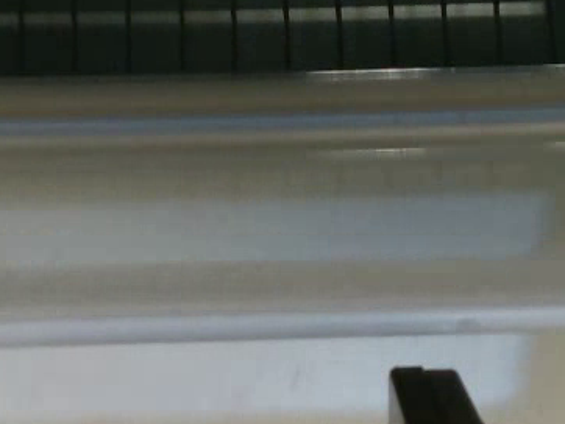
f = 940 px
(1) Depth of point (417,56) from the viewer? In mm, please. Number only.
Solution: 420
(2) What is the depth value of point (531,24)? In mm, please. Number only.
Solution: 427
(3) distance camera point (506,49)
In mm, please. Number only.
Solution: 423
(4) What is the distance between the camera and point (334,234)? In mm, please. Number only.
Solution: 394
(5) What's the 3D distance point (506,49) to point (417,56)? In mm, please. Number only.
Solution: 39
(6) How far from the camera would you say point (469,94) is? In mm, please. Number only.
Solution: 407
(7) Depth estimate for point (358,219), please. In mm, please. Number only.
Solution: 396
